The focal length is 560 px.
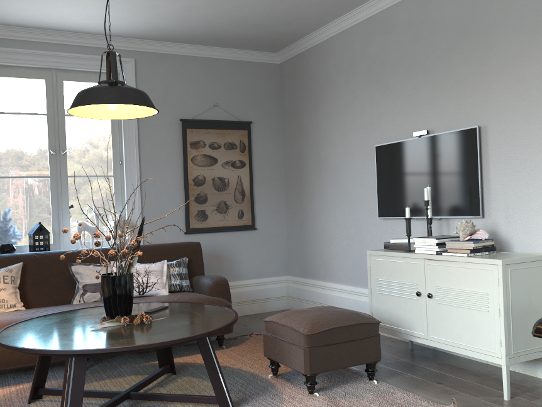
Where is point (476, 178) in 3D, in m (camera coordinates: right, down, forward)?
(1.37, -0.17, 3.73)

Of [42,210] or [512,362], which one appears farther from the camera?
[42,210]

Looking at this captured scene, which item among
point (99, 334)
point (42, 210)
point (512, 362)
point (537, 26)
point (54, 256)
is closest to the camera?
point (99, 334)

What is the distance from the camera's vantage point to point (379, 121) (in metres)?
4.64

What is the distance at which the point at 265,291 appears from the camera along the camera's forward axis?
5857 mm

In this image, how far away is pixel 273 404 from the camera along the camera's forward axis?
3.04 m

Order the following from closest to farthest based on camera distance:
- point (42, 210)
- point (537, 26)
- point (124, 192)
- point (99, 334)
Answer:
point (99, 334) → point (537, 26) → point (42, 210) → point (124, 192)

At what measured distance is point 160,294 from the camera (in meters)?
4.38

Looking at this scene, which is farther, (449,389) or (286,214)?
(286,214)

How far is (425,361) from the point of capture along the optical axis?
380 cm

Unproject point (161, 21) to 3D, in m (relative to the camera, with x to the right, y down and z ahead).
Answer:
(-0.94, -1.57, 4.80)

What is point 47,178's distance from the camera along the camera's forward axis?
4.95 m

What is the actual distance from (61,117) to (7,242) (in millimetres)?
1209

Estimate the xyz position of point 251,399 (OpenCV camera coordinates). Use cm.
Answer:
(-11, 111, 314)

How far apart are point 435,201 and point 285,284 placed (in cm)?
236

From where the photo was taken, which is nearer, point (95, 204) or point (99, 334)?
point (99, 334)

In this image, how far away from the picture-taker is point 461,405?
295 cm

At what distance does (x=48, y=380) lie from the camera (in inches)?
143

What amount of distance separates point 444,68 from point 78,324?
297cm

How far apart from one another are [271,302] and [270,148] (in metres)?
1.63

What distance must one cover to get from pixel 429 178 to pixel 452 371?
4.50 feet

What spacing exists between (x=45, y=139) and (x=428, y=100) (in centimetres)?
328

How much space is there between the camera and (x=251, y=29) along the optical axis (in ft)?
16.9
